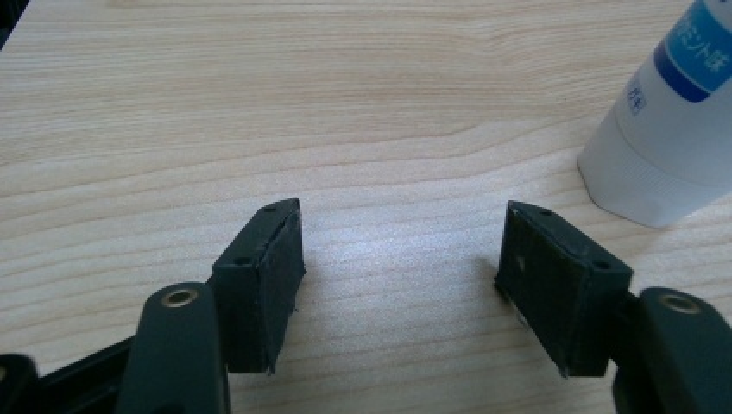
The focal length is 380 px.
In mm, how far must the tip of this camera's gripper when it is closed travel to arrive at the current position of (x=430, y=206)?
15

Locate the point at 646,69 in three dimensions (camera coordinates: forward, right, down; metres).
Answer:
(0.094, 0.071, -0.035)

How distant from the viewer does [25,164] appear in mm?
126

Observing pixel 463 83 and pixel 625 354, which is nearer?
pixel 625 354

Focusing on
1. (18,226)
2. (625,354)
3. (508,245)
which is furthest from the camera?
(18,226)

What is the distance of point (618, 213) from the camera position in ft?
0.381

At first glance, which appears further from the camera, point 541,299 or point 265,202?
point 265,202

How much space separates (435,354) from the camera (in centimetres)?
9.7

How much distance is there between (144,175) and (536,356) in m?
0.131

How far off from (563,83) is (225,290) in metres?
0.147

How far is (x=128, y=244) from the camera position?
0.112m

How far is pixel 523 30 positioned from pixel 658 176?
0.097m

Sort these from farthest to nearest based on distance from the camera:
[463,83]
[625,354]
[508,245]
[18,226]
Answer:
[463,83]
[18,226]
[508,245]
[625,354]

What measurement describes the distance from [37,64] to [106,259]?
0.333 feet

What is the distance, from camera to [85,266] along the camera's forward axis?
4.25 inches

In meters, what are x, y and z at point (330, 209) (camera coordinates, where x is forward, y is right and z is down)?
(0.118, -0.011, 0.001)

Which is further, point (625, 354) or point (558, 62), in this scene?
point (558, 62)

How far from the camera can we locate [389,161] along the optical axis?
0.420 feet

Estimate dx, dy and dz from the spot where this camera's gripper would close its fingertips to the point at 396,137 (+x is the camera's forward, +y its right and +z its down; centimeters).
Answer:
(2.0, 0.1, -3.2)

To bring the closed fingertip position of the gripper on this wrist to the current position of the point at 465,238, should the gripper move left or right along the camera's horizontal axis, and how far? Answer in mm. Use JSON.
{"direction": "right", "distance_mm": 20}

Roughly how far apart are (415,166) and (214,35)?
0.354ft

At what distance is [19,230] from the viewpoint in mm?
114

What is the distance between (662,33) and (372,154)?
0.475 feet

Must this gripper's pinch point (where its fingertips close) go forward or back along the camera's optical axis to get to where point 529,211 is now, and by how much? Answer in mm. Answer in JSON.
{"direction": "back", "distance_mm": 27}

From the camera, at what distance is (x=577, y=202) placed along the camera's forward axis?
0.393 ft

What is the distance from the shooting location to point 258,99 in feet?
0.466

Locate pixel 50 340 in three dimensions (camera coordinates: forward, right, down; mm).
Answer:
(98, -83, 35)
